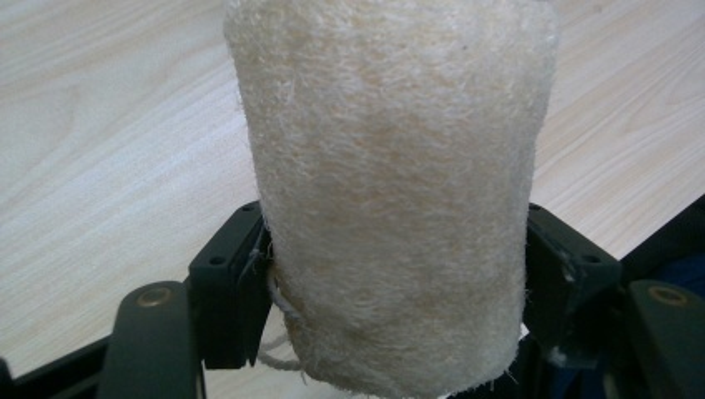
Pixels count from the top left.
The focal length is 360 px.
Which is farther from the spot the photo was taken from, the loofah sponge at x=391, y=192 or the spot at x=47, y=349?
The spot at x=47, y=349.

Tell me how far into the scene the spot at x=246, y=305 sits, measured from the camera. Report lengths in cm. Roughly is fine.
About 7 cm.

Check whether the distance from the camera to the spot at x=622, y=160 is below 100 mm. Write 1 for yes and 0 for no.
0

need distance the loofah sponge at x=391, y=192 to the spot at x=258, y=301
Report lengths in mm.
About 44 mm.

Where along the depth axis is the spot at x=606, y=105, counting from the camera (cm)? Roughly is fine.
About 24 cm.

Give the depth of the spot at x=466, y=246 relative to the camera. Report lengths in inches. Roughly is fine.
About 2 in.

